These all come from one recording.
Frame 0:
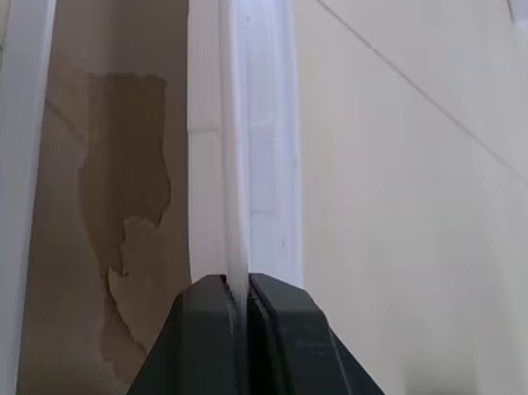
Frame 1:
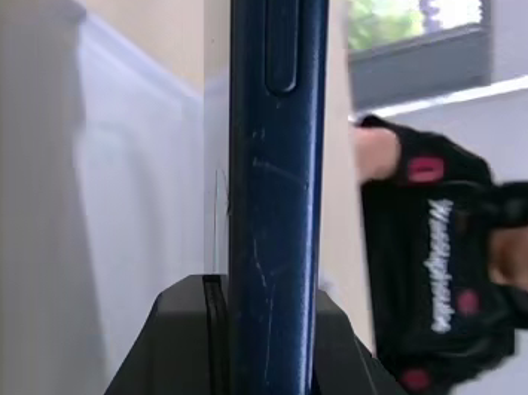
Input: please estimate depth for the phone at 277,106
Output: It's 6.3 cm away.
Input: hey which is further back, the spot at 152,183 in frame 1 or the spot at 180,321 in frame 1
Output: The spot at 152,183 in frame 1 is further away.
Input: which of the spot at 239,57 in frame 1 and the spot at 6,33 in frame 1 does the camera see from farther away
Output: My answer is the spot at 6,33 in frame 1.
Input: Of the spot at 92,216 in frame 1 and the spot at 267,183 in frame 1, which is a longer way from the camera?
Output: I think the spot at 92,216 in frame 1.
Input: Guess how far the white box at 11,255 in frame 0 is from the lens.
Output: Roughly 10.1 cm from the viewpoint.
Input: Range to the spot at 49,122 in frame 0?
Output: Looks like 12.0 cm.
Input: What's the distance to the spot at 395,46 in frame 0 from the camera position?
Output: The depth is 30.3 cm.
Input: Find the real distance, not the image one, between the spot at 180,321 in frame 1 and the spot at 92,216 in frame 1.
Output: Around 8.8 cm, point to point.
